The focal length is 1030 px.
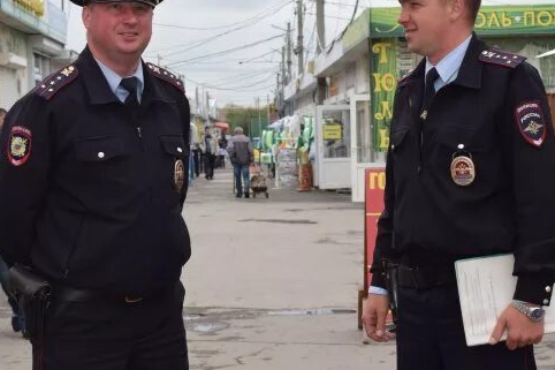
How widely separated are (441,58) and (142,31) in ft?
3.19

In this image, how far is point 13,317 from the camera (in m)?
8.46

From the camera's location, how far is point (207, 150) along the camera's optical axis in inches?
1616

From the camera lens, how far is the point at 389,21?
2388 cm

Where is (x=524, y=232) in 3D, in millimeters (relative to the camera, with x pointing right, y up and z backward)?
(732, -140, -3032)

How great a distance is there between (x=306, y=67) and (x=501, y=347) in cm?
3753

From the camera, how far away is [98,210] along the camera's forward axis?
314cm

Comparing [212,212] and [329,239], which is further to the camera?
[212,212]

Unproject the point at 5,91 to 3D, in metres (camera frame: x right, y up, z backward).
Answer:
(-6.63, 2.27, -25.15)

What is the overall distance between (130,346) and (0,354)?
4.84 metres

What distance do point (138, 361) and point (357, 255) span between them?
10.9 m

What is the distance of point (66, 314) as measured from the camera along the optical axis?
10.3ft

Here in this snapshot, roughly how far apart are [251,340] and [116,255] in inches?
207

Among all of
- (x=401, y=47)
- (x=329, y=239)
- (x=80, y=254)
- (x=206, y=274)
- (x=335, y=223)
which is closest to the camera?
(x=80, y=254)

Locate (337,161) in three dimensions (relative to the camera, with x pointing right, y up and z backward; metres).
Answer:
(1.67, 0.63, -28.24)

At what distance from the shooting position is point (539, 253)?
3.01 m

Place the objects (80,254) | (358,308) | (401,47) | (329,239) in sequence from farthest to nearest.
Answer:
(401,47) > (329,239) > (358,308) > (80,254)

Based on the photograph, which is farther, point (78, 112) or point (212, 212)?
point (212, 212)

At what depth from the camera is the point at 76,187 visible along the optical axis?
10.4ft

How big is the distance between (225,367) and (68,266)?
4273mm

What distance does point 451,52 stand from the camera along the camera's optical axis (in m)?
3.28

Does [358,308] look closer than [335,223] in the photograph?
Yes

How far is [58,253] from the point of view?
3165 millimetres
